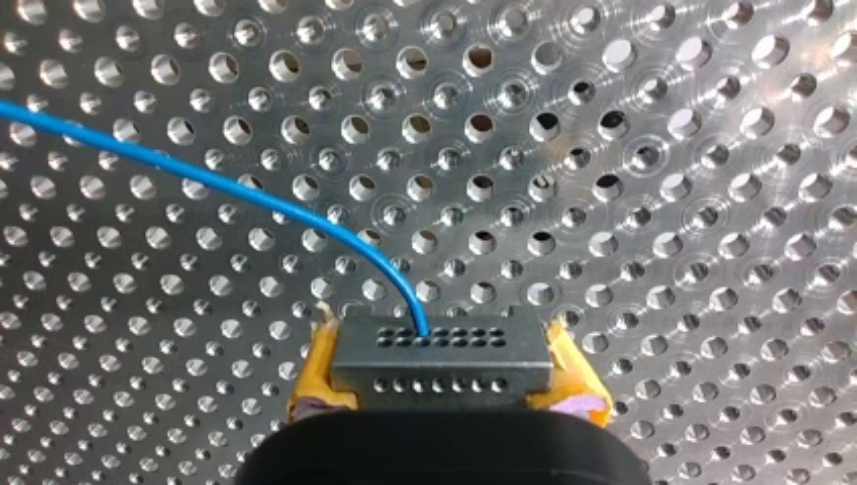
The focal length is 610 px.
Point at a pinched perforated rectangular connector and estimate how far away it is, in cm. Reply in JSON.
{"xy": [473, 366], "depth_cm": 12.0}
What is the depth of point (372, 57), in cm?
18.5
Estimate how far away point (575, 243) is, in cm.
20.5
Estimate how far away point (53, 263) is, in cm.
24.3
